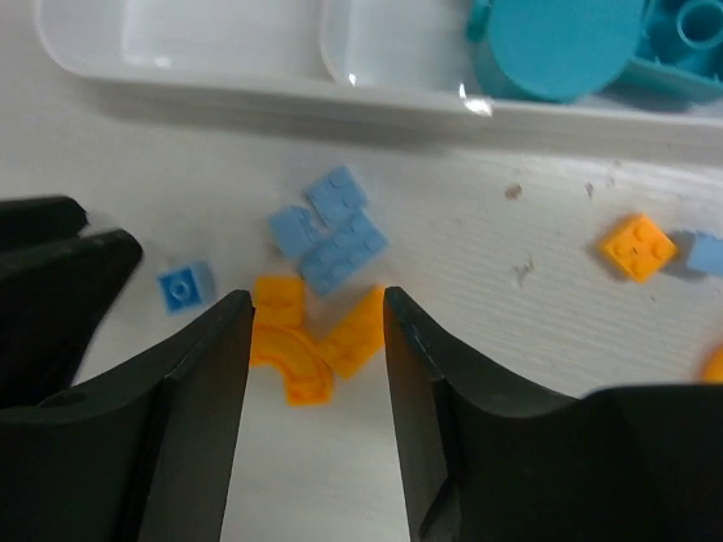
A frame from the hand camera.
Operator: Does the left side of the frame lie nearer to the single small blue brick near (183, 288) than the right side does?
A: yes
B: no
Robot: A
Operator: Would the centre of the photo get closer to the single small blue brick near (183, 288) if the single small blue brick near (183, 288) were nudged slightly rightward?
A: no
B: yes
Robot: B
